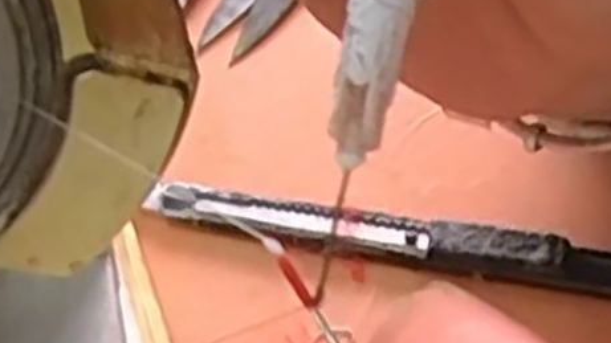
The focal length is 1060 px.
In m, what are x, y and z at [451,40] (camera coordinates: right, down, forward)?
(0.025, -0.023, 0.183)

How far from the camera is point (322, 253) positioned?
0.848 ft

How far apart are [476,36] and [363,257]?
9.2 centimetres

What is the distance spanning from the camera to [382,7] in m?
0.091

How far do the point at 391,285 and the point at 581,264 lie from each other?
4.4cm

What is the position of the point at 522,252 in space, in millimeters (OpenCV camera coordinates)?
(50, 19, 252)

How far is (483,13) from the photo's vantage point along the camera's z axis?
176mm

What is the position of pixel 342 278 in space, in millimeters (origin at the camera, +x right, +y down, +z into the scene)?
(9, 26, 258)

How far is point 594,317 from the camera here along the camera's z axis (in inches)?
9.90

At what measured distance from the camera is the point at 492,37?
0.590 feet

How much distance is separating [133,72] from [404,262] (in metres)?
0.151

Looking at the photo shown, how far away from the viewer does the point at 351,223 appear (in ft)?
0.857

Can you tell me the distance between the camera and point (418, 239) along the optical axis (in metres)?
0.259

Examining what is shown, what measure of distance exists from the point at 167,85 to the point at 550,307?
0.157 m

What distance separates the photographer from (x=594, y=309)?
0.252m

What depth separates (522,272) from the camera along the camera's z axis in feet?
0.822

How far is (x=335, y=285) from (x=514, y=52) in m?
0.095
